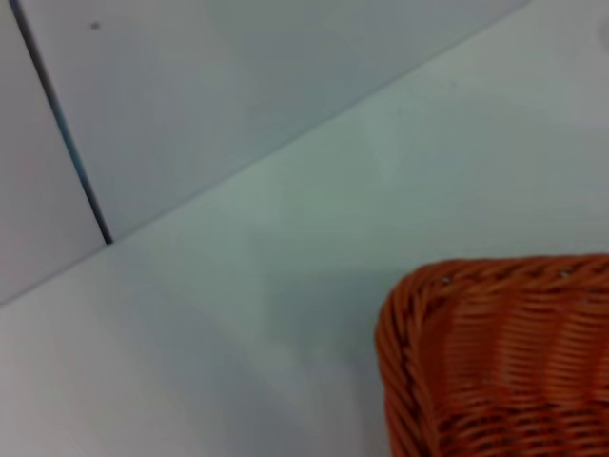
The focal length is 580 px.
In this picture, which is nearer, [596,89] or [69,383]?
[69,383]

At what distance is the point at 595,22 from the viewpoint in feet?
1.547

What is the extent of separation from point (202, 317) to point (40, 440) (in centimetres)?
9.7

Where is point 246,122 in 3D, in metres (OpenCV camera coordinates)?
(-0.030, -0.063, 0.337)

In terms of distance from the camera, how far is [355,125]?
40.0cm

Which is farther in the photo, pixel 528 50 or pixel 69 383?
pixel 528 50

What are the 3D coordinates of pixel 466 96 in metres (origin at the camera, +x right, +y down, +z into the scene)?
(0.121, -0.097, 0.421)

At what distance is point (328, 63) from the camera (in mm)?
346

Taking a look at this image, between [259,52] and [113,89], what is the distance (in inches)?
3.11

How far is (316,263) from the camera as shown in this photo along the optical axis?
13.47 inches

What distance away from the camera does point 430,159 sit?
15.32 inches

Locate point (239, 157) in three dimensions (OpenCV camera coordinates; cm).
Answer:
(-3.6, -4.5, 35.8)

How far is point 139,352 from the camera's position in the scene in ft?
1.014

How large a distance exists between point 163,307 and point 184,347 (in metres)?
0.028

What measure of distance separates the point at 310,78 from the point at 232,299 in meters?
0.138

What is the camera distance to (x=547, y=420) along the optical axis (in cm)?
29.8

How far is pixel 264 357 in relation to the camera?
1.017ft

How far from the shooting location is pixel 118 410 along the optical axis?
0.293 metres

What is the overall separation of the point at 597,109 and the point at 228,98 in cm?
27.2

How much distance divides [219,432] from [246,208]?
13.5cm
